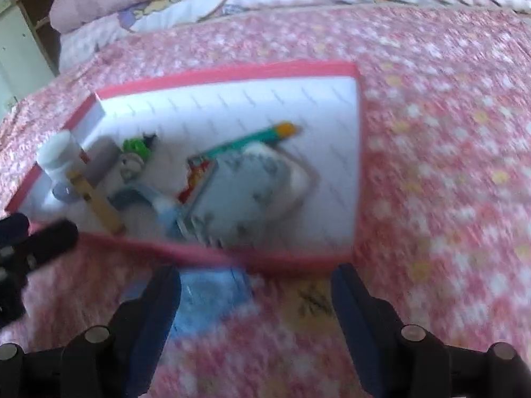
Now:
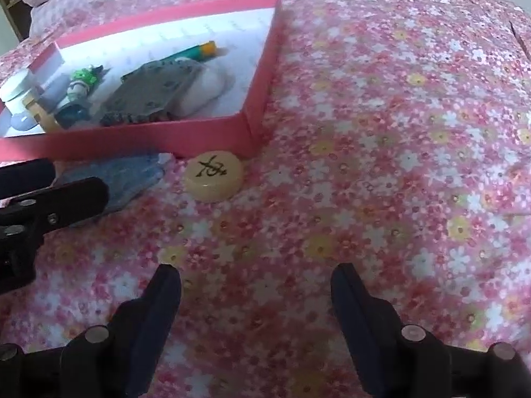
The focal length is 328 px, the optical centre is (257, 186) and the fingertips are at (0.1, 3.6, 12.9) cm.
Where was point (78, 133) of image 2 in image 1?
[149, 245]
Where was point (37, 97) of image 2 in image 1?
[84, 170]
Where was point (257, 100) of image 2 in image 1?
[358, 218]
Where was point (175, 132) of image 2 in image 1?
[271, 260]
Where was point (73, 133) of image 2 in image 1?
[142, 244]
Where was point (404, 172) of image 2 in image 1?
[493, 296]
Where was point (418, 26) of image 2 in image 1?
[496, 105]
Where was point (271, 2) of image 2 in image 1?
[347, 72]
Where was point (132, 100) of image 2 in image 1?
[216, 215]
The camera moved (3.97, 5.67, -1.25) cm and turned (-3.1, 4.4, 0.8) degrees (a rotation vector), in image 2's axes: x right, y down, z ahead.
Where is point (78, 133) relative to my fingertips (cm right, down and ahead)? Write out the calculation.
In image 1: (149, 245)
Lens distortion: too large to triangulate
Depth ≈ 18.0 cm
Right of the camera ≈ -11.2 cm
Down from the camera ≈ -3.3 cm
From the fingertips = (right, down, depth) − fingertips = (-11.2, -3.3, 18.0) − (0.1, 3.6, 12.9) = (-11.3, -6.9, 5.1) cm
Would closing now pinch that exact spot? no
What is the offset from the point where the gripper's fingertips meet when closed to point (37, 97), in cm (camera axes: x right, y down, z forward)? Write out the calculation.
In image 1: (84, 170)
Lens distortion: too large to triangulate
Depth ≈ 24.6 cm
Right of the camera ≈ -20.4 cm
Down from the camera ≈ -8.2 cm
From the fingertips = (right, down, depth) − fingertips = (-20.4, -8.2, 24.6) − (0.1, 3.6, 12.9) = (-20.5, -11.8, 11.7) cm
Would closing now pinch that exact spot? no
